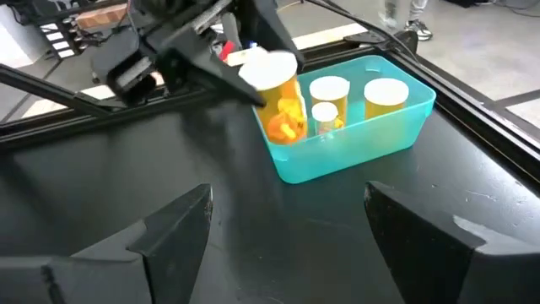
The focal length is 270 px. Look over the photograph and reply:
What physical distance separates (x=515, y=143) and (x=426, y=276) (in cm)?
29.4

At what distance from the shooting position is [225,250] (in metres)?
0.263

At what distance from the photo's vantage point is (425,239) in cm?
7.5

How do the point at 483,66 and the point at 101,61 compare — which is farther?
the point at 483,66

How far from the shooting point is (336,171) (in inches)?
12.39

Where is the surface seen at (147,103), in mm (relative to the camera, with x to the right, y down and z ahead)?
(-210, -80, 476)

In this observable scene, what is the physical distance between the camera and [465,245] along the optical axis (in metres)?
0.062

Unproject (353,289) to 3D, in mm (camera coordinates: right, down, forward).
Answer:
(69, 112, 219)

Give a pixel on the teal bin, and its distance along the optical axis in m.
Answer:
(396, 127), 0.287 m

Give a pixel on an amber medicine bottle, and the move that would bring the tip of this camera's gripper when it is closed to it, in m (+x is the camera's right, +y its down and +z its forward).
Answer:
(278, 100), offset (-0.003, -0.055, 0.099)

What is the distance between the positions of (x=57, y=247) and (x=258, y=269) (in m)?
0.228

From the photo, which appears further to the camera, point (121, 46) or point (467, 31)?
point (467, 31)

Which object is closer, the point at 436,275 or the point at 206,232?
the point at 436,275

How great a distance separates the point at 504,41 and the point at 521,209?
8.106 ft

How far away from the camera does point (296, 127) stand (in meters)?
0.232

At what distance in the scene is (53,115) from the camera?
494 mm

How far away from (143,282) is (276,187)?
25.8 centimetres

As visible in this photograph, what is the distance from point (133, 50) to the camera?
17.2 centimetres

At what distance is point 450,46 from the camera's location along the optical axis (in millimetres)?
2094
